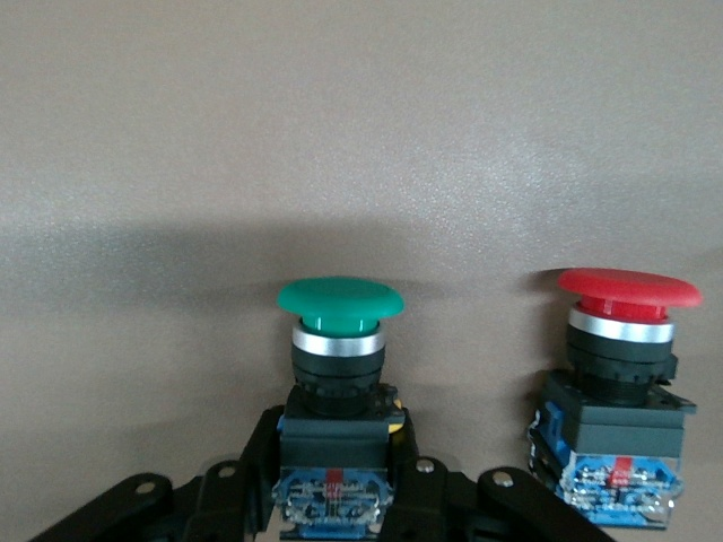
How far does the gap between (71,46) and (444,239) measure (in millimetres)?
138

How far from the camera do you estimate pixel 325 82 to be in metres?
0.14

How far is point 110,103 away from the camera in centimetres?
14.3

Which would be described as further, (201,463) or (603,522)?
(201,463)

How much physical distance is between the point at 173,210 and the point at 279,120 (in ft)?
0.15

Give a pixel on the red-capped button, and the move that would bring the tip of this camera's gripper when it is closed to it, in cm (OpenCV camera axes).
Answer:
(621,384), offset (8.8, -2.6, -3.4)

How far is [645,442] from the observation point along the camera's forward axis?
5.08 inches

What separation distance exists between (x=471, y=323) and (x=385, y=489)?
0.200 feet

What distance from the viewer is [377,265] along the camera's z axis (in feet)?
0.49

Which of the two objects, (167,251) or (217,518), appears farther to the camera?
(167,251)

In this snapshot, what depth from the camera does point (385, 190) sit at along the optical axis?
0.486 ft

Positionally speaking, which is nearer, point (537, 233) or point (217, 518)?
point (217, 518)

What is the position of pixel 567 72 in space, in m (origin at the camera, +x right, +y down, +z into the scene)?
(0.068, -0.067, 0.145)

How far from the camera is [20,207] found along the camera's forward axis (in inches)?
5.77

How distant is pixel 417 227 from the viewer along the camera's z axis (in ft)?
0.49

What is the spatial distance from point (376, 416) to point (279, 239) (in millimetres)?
66

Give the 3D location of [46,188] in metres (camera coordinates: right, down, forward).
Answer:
(-0.107, -0.029, 0.146)

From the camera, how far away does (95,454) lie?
0.16 meters
